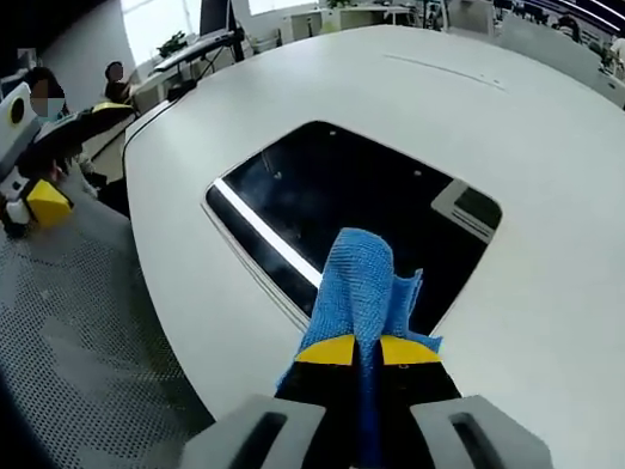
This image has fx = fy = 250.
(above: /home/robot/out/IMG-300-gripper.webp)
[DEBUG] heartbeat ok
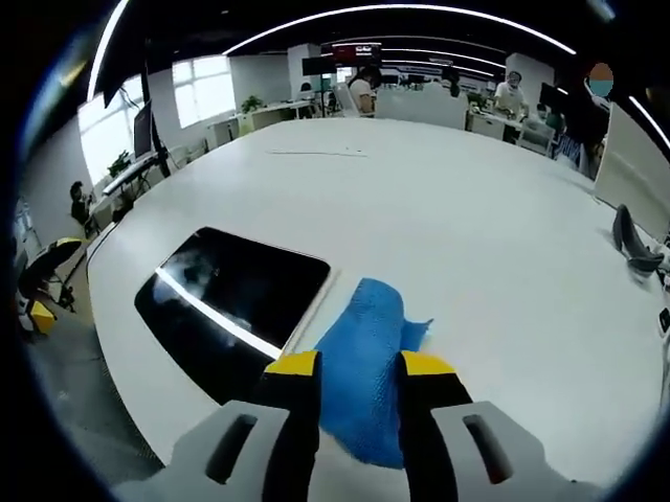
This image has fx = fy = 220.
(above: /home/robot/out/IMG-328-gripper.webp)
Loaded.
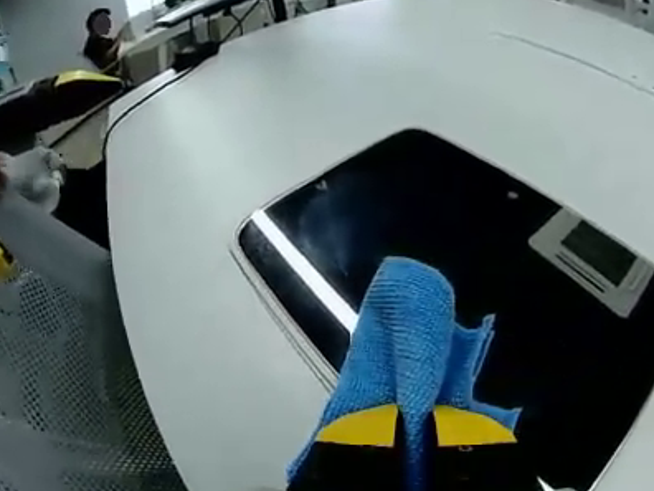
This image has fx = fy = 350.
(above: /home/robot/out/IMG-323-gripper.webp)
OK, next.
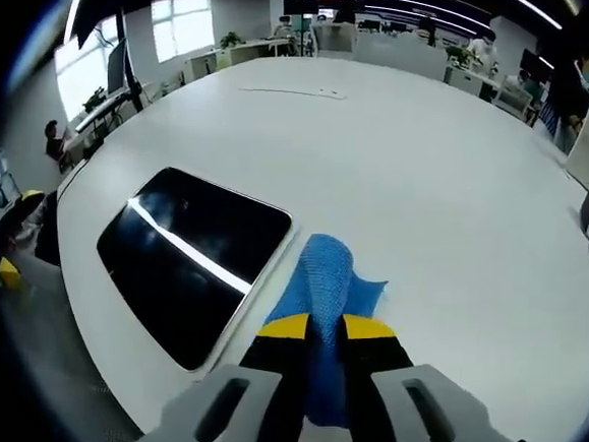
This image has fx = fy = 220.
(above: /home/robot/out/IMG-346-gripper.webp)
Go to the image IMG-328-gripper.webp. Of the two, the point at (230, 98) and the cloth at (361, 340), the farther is the point at (230, 98).
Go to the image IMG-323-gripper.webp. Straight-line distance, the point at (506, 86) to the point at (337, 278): 26.9 cm.
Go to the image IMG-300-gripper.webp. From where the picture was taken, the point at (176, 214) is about 22.8 cm away.
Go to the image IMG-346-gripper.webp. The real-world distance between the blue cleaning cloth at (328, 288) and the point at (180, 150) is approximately 31.3 cm.
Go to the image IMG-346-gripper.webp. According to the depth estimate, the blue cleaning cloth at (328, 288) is 10.6 cm from the camera.
